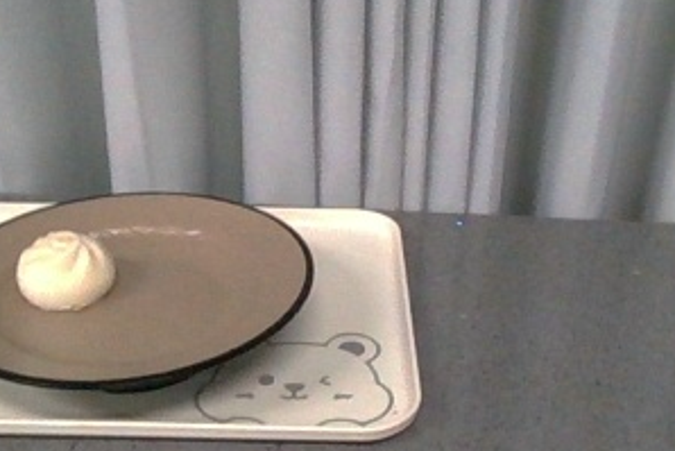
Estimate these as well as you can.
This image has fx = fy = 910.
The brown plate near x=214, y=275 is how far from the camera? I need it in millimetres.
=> approx. 590 millimetres
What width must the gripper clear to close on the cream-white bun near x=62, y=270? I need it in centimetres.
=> approx. 5.7 centimetres
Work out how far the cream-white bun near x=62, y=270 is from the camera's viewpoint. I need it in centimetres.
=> approx. 53.6 centimetres
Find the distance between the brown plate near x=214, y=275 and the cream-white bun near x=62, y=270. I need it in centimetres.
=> approx. 9.9 centimetres
